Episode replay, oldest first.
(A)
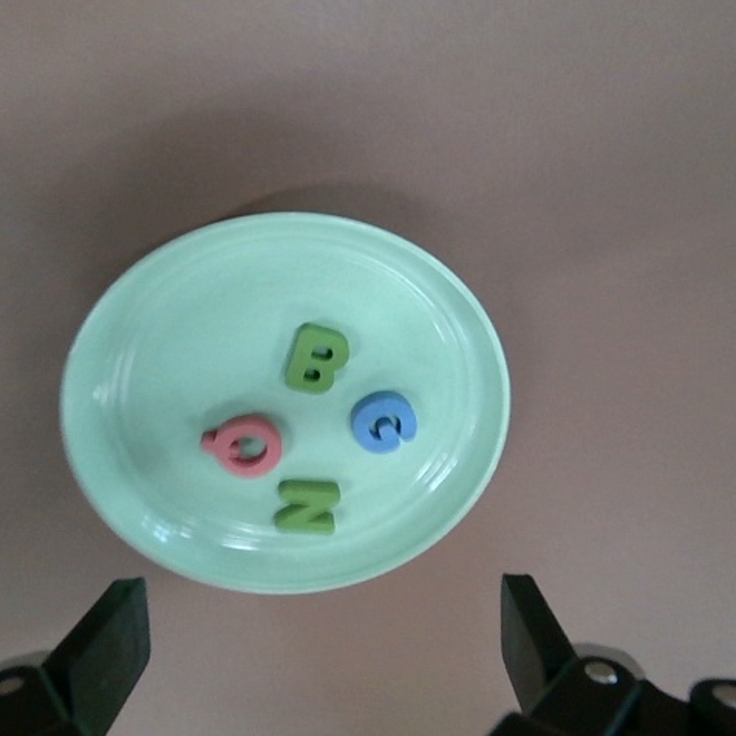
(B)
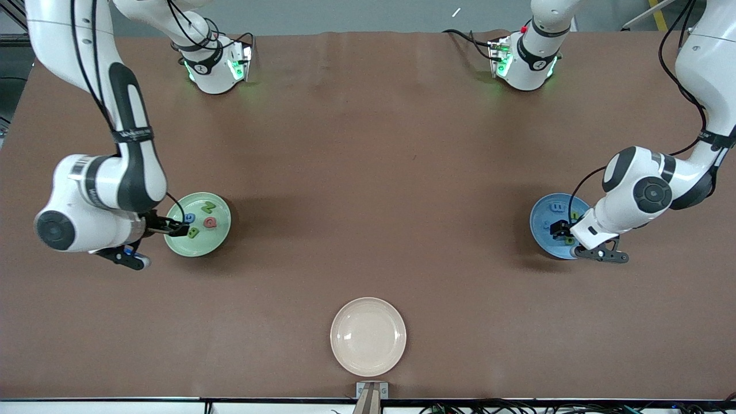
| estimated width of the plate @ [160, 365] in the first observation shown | 0.19 metres |
